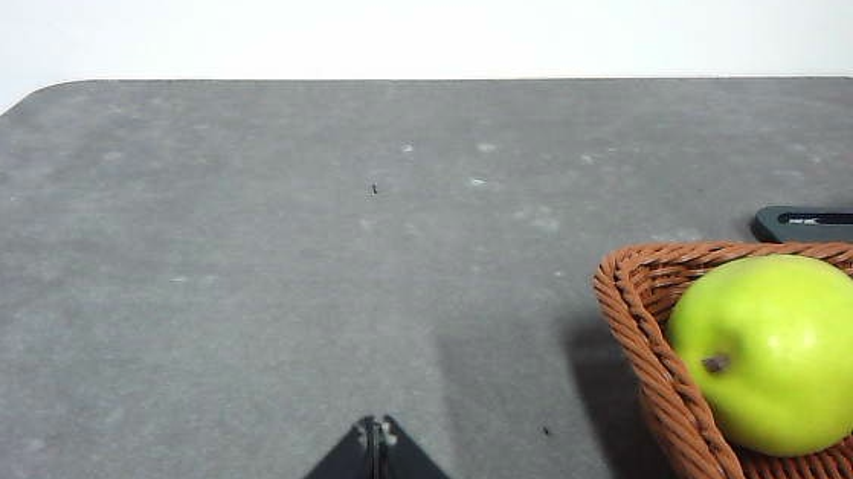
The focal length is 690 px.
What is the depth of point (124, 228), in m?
0.45
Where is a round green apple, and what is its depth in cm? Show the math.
Position in the image: (759, 330)
Endpoints: (759, 257), (759, 450)
Size in pixels = 450 - 257 = 193 px
Physical size ~ 6.9 cm
Distance = focal length * physical size / size in pixels = 690 * 6.9 / 193 = 24.7 cm
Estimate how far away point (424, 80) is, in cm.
73.0
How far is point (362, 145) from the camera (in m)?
0.58
